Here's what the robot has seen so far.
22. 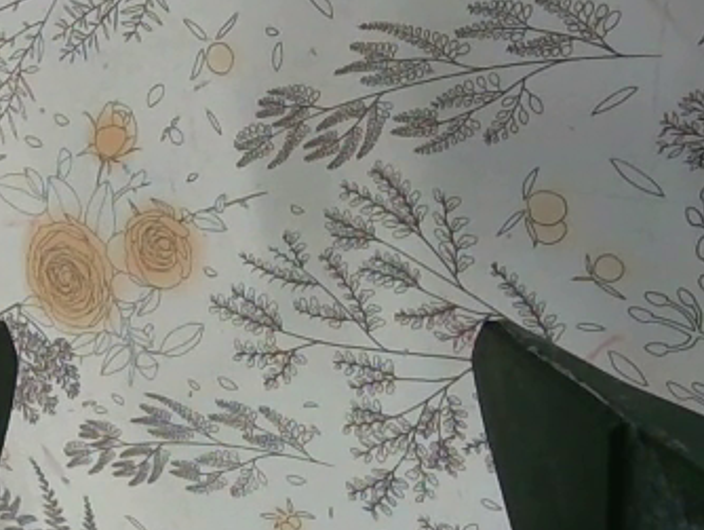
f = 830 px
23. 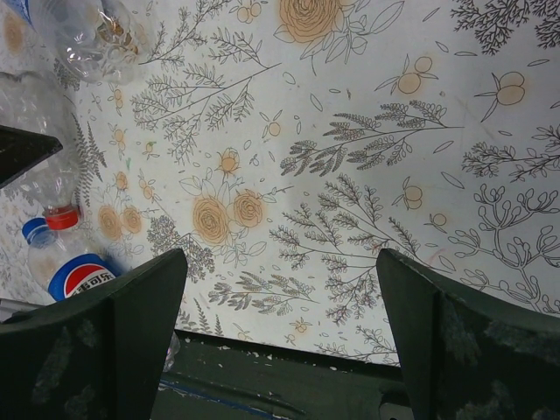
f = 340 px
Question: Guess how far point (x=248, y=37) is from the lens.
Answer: The image puts point (x=248, y=37) at a depth of 22.5 centimeters.

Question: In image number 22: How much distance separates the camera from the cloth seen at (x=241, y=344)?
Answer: Looking through the camera, the cloth seen at (x=241, y=344) is about 25.7 centimeters away.

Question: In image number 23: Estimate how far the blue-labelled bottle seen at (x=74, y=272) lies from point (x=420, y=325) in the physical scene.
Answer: The distance of point (x=420, y=325) from the blue-labelled bottle seen at (x=74, y=272) is about 34.8 centimeters.

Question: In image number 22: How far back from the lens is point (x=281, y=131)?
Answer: The range from the camera to point (x=281, y=131) is 23.2 centimeters.

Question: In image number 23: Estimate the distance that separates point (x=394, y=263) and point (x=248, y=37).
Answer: Measured in 3D, the distance from point (x=394, y=263) to point (x=248, y=37) is 17.9 centimeters.

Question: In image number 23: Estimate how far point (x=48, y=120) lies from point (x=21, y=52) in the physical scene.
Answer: Straight-line distance, point (x=21, y=52) to point (x=48, y=120): 8.2 centimeters.

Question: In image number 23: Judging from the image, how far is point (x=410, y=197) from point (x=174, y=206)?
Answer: Measured point to point, point (x=410, y=197) and point (x=174, y=206) are 19.9 centimeters apart.

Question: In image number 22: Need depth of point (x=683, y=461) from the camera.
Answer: Point (x=683, y=461) sits 8.7 centimeters from the camera.

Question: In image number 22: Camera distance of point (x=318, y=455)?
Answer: Relative to the camera, point (x=318, y=455) sits at a depth of 25.6 centimeters.

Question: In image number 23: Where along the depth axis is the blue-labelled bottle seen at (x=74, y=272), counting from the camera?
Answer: The distance from the camera to the blue-labelled bottle seen at (x=74, y=272) is 34.2 centimeters.

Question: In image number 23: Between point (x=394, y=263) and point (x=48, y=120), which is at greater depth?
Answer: For point (x=394, y=263) versus point (x=48, y=120), the deeper object is point (x=48, y=120).

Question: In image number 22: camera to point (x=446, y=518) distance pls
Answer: Point (x=446, y=518) sits 24.4 centimeters from the camera.

